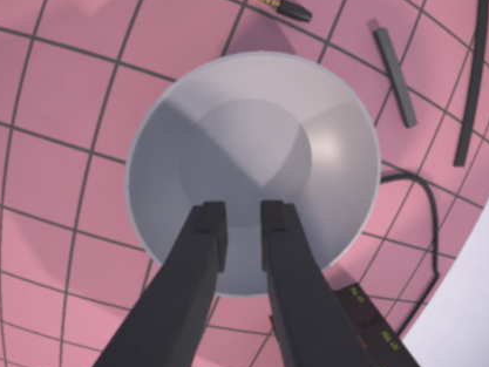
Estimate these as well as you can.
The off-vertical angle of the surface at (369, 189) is 9 deg.
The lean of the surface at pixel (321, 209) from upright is 44 deg.
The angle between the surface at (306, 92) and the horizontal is 48 deg.
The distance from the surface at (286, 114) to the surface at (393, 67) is 0.082 metres.
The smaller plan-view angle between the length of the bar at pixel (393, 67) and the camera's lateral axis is 63 deg.
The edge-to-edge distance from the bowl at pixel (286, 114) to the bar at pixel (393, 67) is 0.053 metres.
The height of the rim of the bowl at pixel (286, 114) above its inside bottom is 0.041 metres.
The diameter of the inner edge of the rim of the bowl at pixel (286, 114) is 0.138 metres.
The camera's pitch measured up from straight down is 24 deg.
